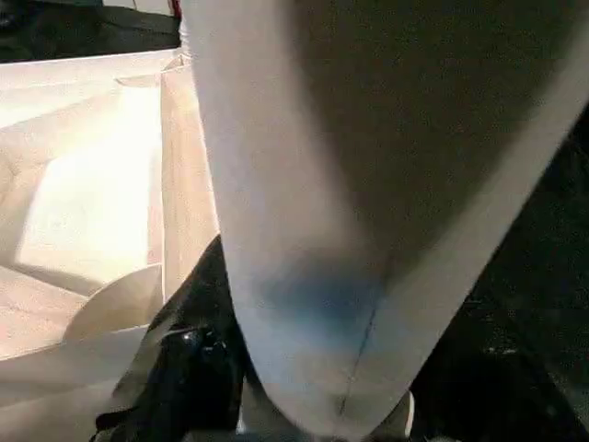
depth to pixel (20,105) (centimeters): 28.1
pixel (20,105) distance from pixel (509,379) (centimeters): 35.0
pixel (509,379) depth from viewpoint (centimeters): 6.1
